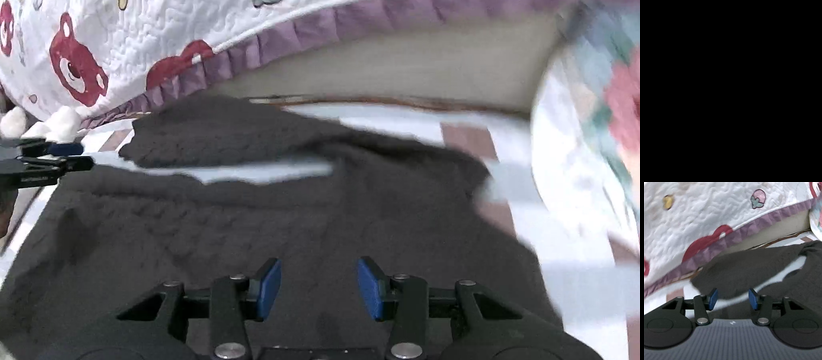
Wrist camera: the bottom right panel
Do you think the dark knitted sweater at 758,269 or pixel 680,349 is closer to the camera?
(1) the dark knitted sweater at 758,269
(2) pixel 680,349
(2) pixel 680,349

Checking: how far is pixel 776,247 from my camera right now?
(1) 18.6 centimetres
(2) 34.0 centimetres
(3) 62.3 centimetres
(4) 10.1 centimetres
(2) 34.0 centimetres

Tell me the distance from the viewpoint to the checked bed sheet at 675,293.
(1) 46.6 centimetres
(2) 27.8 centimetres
(2) 27.8 centimetres

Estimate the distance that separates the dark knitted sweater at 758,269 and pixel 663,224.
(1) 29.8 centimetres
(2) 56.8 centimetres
(1) 29.8 centimetres

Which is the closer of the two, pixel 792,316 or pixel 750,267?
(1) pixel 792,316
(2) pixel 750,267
(1) pixel 792,316

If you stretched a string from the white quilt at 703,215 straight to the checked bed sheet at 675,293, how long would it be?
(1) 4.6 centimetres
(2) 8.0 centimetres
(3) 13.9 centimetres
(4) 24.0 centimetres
(4) 24.0 centimetres

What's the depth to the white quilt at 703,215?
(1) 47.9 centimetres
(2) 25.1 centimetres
(2) 25.1 centimetres

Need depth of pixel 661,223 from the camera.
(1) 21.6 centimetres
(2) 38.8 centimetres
(1) 21.6 centimetres

